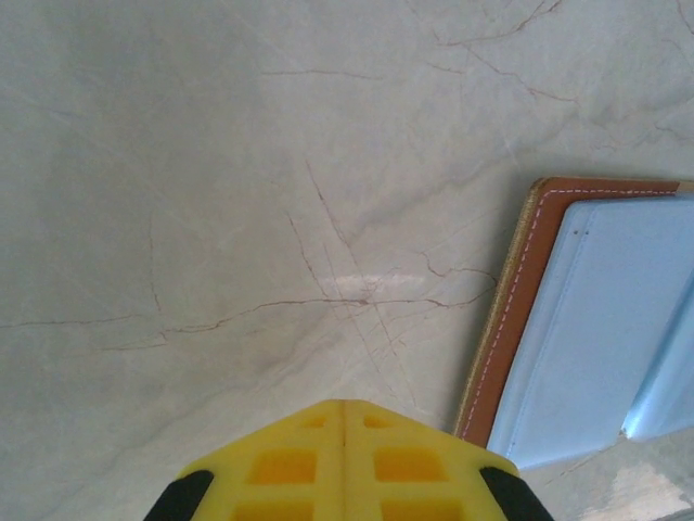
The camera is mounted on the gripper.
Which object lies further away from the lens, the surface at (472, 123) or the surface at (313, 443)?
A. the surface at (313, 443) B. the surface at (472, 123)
B
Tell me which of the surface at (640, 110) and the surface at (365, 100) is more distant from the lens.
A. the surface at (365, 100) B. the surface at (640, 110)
B
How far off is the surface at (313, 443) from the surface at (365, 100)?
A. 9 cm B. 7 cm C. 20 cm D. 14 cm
B
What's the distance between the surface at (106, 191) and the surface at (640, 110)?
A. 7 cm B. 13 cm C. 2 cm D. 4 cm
B
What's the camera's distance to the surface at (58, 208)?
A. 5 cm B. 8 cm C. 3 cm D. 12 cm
B
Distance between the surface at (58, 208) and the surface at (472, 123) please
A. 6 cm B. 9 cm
B
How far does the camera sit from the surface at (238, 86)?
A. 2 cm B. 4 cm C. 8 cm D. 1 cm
C
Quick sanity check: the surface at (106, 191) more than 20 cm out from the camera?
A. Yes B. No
B
